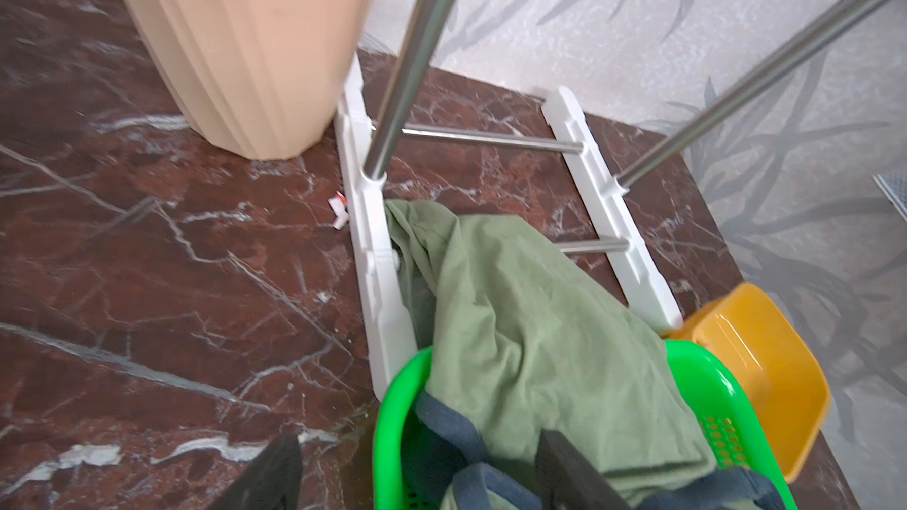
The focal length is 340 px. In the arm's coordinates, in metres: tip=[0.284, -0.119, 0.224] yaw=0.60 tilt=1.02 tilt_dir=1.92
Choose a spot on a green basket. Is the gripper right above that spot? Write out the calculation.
Green basket: at (712, 393)
Where the gripper would land: (317, 455)
Gap right in the image: about 0.372 m
Gap up in the image: about 0.050 m
Image right, in the arm's axes = (cos(yaw), sin(yaw)) = (cos(0.60), sin(0.60)) = (0.825, 0.565)
Image up, in the arm's axes = (-sin(yaw), cos(yaw)) = (-0.565, 0.825)
Move = gap right * image right + gap up * image up = 0.372 * (0.825, 0.565) + 0.050 * (-0.565, 0.825) = (0.279, 0.251) m
New position = tip + move = (0.284, -0.119) + (0.279, 0.251) = (0.563, 0.132) m
Length of the move = sqrt(0.279^2 + 0.251^2) = 0.375 m
Lined up (within 0.02 m)? 0.375 >= 0.02, so no
